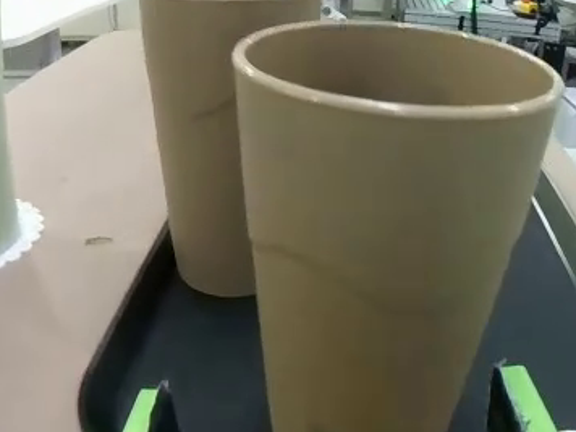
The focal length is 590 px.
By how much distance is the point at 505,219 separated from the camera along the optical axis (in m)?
0.127

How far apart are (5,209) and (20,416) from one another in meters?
0.153

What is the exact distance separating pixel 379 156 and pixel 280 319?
0.063m

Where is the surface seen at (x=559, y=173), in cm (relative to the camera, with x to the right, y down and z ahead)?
(22.2, -3.4, 44.7)

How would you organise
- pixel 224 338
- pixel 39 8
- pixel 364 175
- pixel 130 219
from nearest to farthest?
pixel 364 175, pixel 224 338, pixel 130 219, pixel 39 8

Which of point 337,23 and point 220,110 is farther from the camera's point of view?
point 220,110

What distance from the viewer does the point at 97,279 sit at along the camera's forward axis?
324 mm

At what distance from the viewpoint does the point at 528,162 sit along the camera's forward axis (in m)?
0.122

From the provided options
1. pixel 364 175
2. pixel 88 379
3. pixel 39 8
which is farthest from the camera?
pixel 39 8

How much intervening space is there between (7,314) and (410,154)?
26.1 cm

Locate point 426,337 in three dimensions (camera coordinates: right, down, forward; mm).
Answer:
(34, 30, 142)

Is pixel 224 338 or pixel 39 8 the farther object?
pixel 39 8

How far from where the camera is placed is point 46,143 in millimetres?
502

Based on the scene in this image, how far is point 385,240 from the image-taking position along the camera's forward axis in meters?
0.124

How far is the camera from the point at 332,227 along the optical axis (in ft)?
0.418

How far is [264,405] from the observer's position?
0.784 ft

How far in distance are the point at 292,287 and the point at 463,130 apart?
0.060 m

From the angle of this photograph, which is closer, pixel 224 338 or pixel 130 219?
pixel 224 338

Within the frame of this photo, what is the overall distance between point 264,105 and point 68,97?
55.0 centimetres

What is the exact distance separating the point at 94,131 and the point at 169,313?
0.292 m

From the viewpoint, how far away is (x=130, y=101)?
23.45 inches

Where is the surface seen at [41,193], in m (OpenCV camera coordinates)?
(-0.186, -0.016, 0.418)

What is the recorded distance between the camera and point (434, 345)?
5.68 inches
